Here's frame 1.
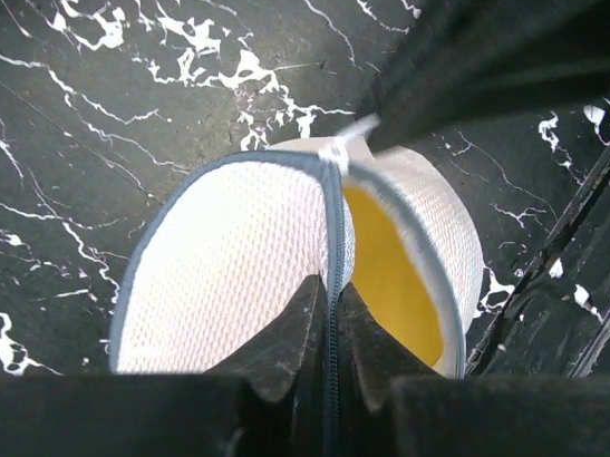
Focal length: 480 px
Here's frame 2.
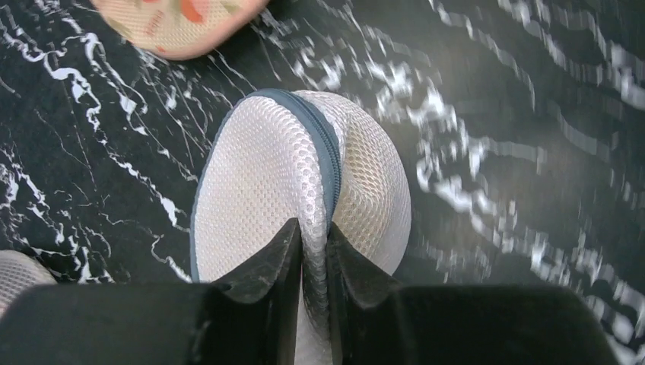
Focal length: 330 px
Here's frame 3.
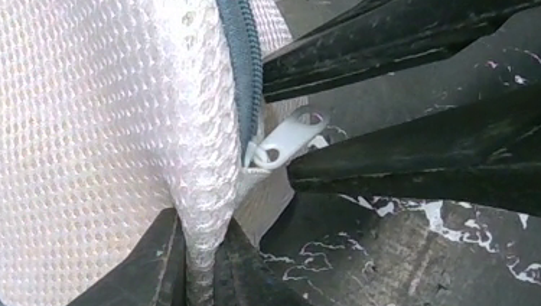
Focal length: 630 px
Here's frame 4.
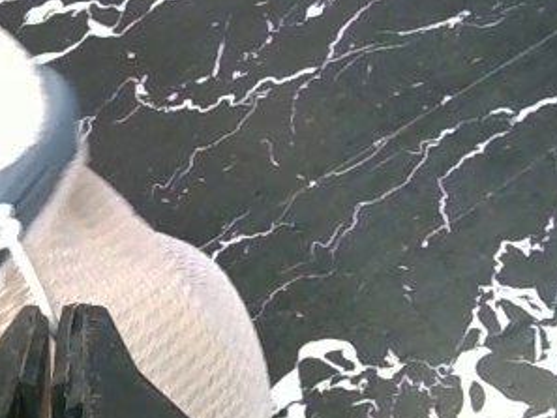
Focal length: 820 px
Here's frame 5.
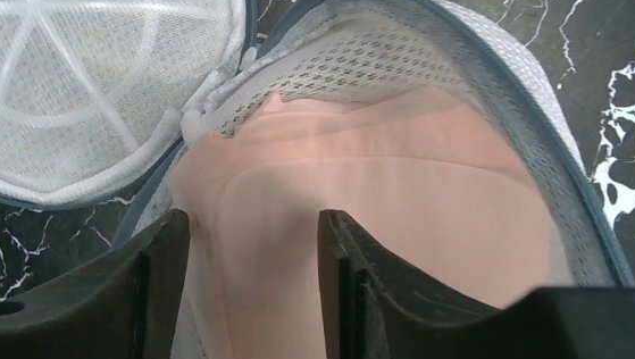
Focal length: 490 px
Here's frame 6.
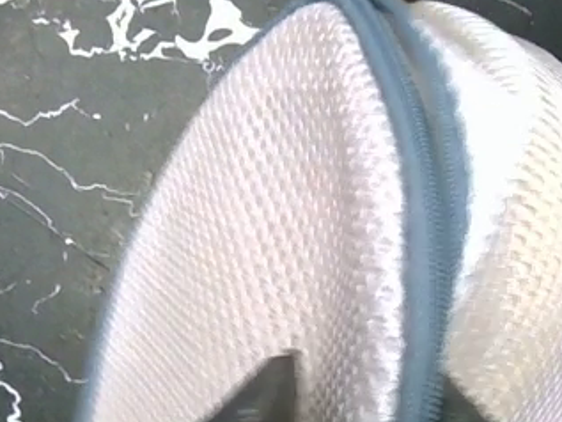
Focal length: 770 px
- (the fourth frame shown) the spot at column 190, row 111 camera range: 0.348 m.
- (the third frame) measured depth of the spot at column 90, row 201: 0.157 m.
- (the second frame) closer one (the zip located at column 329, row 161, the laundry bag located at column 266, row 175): The zip.
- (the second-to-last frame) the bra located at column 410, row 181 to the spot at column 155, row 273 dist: 0.090 m.
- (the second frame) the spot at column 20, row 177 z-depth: 0.347 m.
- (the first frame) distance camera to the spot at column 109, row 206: 0.297 m.
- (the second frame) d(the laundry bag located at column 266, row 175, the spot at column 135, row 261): 0.230 m.
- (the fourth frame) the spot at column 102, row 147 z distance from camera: 0.349 m.
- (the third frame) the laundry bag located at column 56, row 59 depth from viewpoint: 0.150 m.
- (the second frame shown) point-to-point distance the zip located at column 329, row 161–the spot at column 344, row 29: 0.179 m.
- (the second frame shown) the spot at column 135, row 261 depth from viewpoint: 0.319 m.
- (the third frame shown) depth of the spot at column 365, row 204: 0.277 m.
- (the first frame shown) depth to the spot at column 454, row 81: 0.130 m.
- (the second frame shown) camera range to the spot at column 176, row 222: 0.307 m.
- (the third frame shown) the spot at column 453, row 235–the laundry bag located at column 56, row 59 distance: 0.192 m.
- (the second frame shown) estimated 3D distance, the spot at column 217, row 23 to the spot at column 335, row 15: 0.093 m.
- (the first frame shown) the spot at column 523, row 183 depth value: 0.339 m.
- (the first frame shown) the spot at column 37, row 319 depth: 0.292 m.
